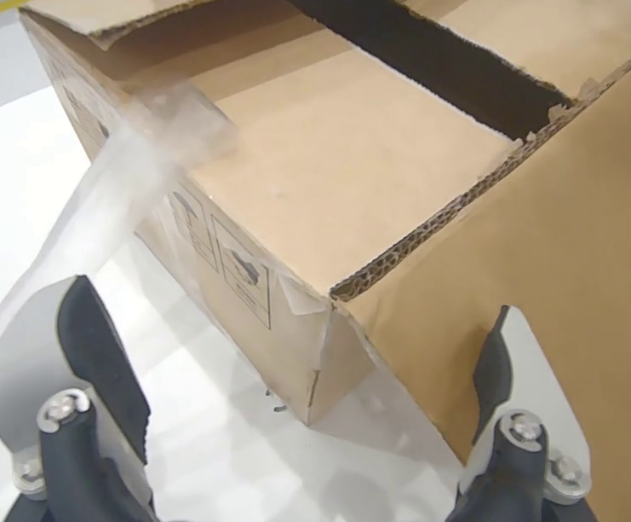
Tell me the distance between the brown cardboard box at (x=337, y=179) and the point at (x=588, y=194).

10.3 cm

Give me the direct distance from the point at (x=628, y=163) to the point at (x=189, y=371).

26.6 cm

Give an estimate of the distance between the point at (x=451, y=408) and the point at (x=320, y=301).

5.2 cm

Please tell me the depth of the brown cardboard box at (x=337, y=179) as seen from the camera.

15.5 cm

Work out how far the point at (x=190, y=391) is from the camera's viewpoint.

26.1 cm

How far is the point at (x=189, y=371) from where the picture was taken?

26.8 cm

